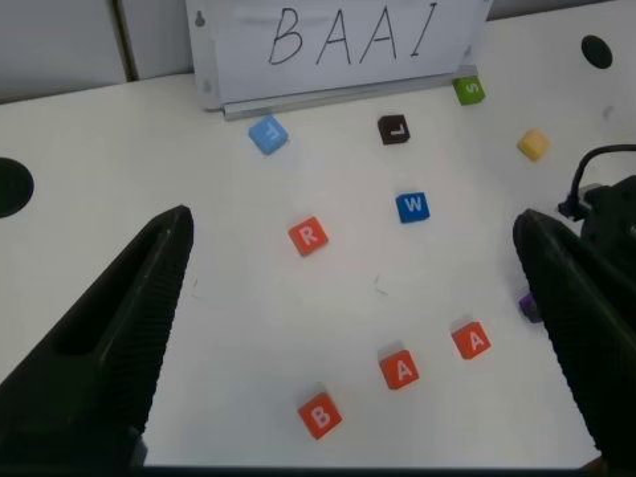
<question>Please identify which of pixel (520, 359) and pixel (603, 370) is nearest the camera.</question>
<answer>Pixel (603, 370) is nearer.</answer>
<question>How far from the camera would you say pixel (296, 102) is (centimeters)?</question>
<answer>46.8 centimeters from the camera.</answer>
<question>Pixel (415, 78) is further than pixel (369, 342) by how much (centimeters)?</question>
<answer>8.3 centimeters behind.</answer>
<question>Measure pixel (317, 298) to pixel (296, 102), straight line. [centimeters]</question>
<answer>Around 21.4 centimeters, point to point.</answer>
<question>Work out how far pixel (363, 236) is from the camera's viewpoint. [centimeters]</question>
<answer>Approximately 46.4 centimeters.</answer>
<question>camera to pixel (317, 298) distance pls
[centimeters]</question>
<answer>43.3 centimeters, roughly.</answer>
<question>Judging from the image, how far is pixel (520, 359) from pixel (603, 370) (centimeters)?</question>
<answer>Straight line: 44.2 centimeters.</answer>
